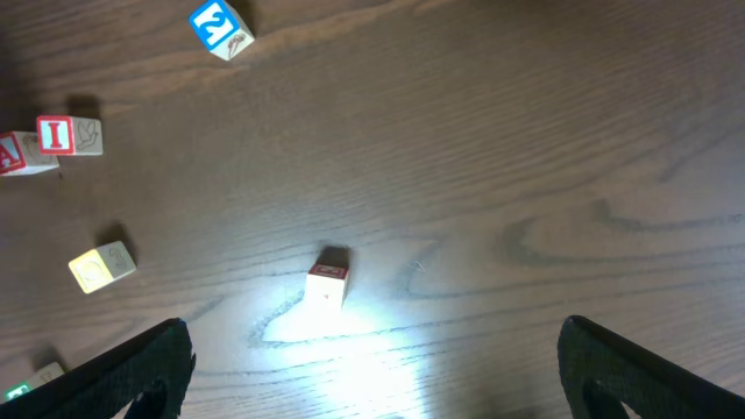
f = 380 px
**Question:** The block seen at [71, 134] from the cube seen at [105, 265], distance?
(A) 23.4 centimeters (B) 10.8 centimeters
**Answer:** B

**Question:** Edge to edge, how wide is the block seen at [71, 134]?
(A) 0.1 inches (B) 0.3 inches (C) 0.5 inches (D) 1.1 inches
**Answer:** D

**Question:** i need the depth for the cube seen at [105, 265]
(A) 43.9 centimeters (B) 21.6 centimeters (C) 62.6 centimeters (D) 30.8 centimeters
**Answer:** D

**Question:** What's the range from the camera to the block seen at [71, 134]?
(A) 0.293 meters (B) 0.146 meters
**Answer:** A

